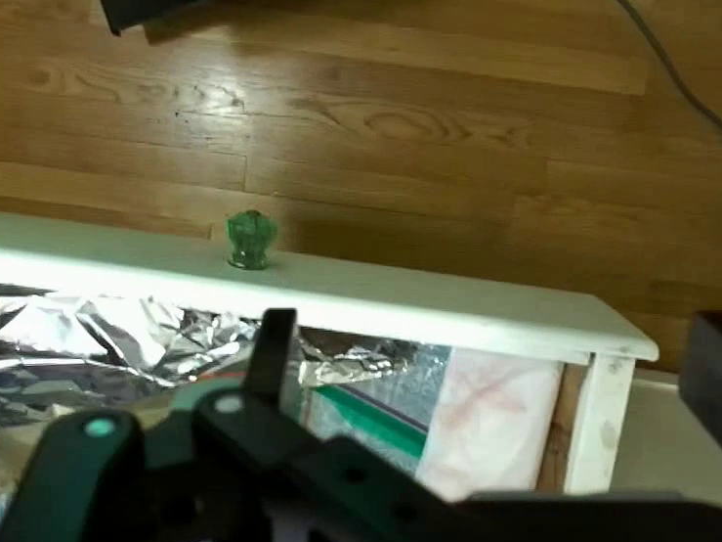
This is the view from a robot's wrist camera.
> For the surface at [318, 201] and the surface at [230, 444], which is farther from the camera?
surface at [318, 201]
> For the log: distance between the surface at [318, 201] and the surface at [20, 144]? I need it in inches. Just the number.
19.3
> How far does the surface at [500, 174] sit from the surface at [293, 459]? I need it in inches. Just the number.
42.9
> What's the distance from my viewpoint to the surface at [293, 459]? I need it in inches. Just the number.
3.7
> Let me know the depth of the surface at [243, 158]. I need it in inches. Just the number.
45.1
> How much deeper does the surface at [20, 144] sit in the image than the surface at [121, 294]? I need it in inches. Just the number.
29.8
